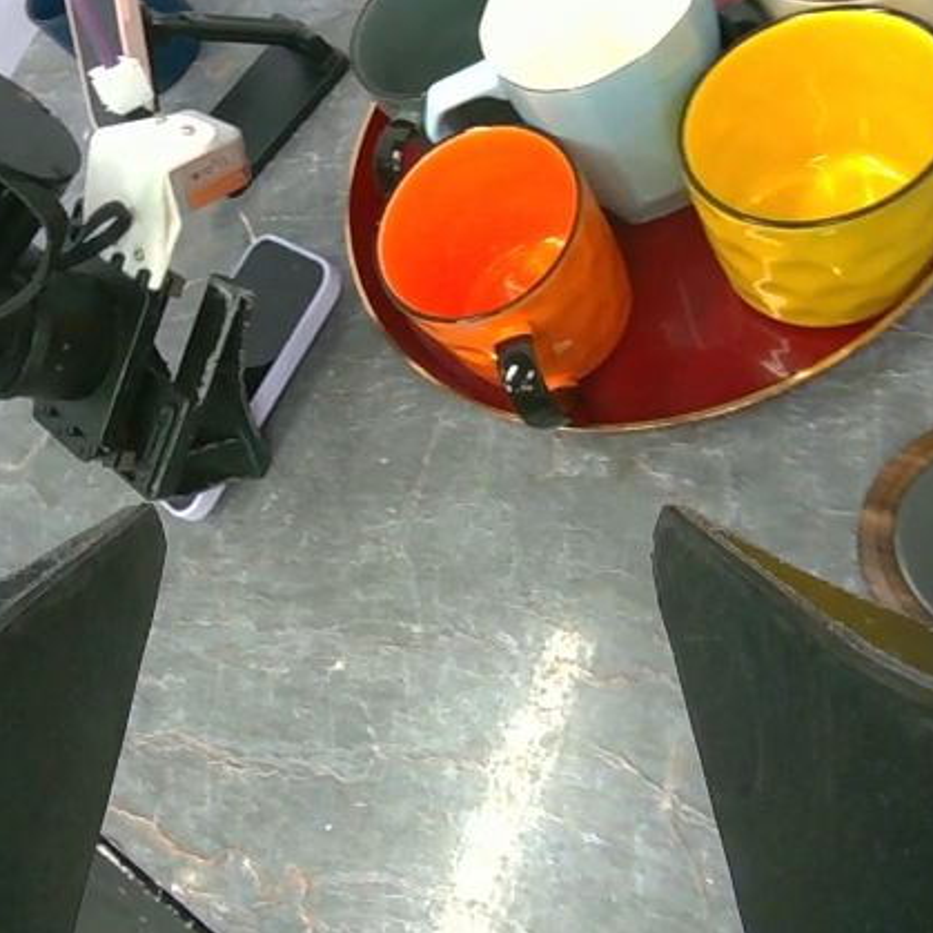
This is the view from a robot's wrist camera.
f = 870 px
<question>Listing the yellow mug seen at (825, 134) and the orange mug seen at (497, 252) by position from left to right, someone accidentally reversed the order. Which ended up first, the yellow mug seen at (825, 134) or the orange mug seen at (497, 252)?</question>
<answer>the yellow mug</answer>
<question>Suppose the picture is spun 180°: on which side of the yellow mug seen at (825, 134) does the orange mug seen at (497, 252) land, left or right?</question>
<answer>right</answer>
